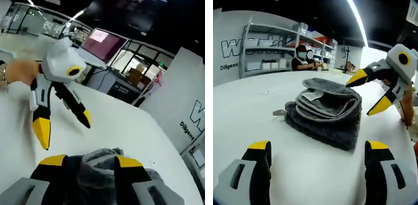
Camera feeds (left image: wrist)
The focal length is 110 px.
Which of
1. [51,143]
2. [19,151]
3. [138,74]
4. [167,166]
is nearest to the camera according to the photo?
[19,151]

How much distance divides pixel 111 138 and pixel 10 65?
0.363 meters

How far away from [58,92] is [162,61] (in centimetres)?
376.4

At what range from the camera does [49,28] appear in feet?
13.082

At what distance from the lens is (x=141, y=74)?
2959 mm

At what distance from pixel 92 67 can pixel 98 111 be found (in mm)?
480

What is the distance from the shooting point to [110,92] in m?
2.232

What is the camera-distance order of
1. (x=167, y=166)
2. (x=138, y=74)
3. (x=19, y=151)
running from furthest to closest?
1. (x=138, y=74)
2. (x=167, y=166)
3. (x=19, y=151)

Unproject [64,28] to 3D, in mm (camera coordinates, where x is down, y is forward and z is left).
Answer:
(-3985, 4371, 1837)

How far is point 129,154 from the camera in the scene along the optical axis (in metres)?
0.316

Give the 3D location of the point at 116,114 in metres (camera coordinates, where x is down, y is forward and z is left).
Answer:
(0.057, 0.513, -0.070)

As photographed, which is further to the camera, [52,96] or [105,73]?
[105,73]

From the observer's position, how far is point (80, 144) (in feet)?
0.783

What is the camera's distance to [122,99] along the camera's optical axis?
2.518 m

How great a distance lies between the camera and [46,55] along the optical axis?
0.545 feet

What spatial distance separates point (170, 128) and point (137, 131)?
2172 mm

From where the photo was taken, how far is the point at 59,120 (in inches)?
10.32

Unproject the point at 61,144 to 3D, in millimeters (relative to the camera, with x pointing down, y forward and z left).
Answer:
(93, 206, 89)

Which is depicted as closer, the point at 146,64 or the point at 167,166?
the point at 167,166

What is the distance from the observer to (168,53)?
2.728 metres

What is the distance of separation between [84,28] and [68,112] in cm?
618.1

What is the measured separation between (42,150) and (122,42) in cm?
67.7

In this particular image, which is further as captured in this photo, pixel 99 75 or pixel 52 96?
pixel 99 75
